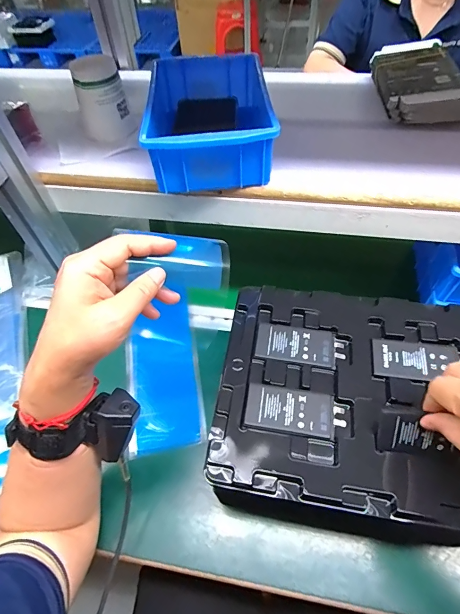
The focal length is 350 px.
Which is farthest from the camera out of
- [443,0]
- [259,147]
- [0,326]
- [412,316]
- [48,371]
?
[443,0]

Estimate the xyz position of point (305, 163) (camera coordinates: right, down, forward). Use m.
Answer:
(0.092, -0.175, 0.433)

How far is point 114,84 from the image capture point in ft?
1.365

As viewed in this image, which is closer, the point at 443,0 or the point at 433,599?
the point at 433,599

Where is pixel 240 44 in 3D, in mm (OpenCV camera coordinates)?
(72, -1770, 2385)

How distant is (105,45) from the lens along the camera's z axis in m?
0.557

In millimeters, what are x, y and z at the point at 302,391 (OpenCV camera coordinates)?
(73, 84, 352)

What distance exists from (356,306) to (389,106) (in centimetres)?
24.4

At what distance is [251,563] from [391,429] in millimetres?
208

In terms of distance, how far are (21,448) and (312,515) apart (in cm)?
30.5

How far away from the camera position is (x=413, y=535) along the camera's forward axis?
14.75 inches

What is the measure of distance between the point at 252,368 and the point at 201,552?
0.208m

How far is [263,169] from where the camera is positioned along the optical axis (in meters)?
0.359

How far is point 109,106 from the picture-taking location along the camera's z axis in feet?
1.393

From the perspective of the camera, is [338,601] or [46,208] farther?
[46,208]

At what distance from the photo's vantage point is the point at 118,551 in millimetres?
366

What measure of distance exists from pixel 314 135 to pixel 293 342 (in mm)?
261

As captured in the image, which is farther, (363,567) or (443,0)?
(443,0)

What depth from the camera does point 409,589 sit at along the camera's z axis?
0.358 meters

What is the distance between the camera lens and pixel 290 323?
39.8 cm

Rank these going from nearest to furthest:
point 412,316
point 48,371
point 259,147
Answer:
point 48,371, point 259,147, point 412,316

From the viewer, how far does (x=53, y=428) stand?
283 millimetres

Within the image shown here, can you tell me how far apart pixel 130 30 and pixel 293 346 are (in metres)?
0.572
